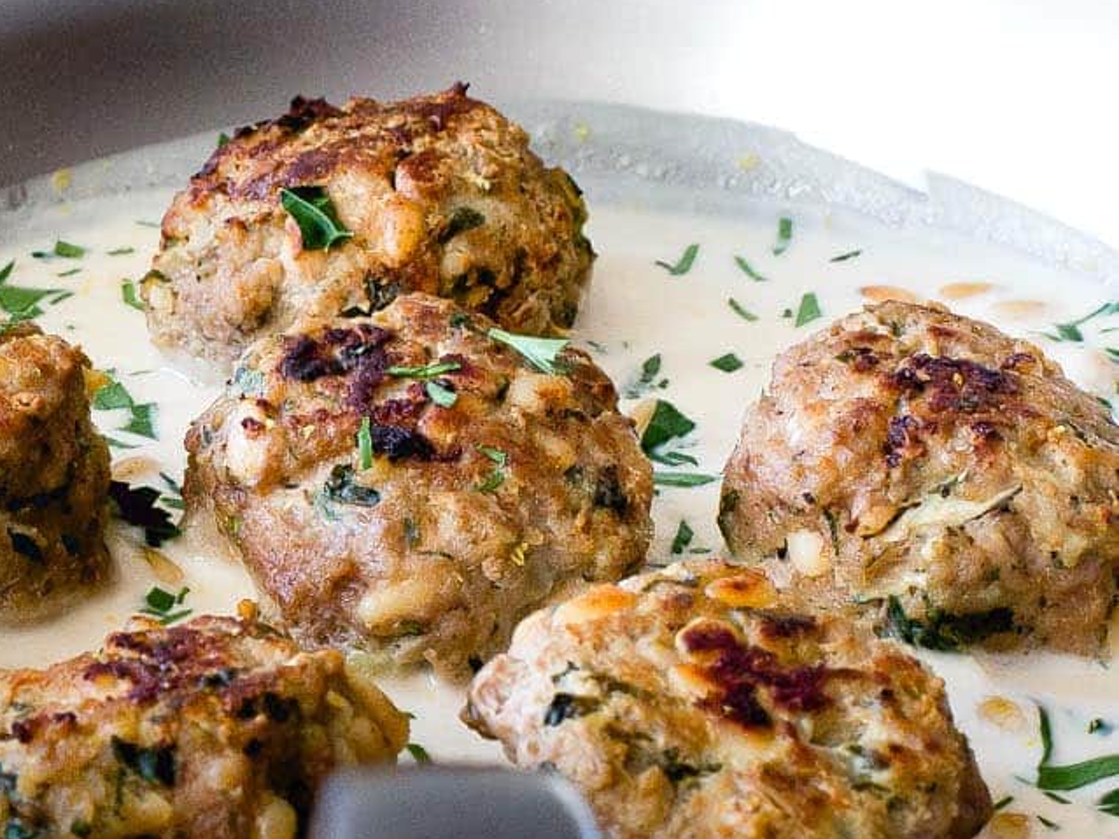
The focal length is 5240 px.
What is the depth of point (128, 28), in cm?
74.4
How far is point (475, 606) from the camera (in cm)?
62.1
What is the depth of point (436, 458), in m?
0.627
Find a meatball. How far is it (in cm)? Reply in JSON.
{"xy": [738, 738], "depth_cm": 57.3}
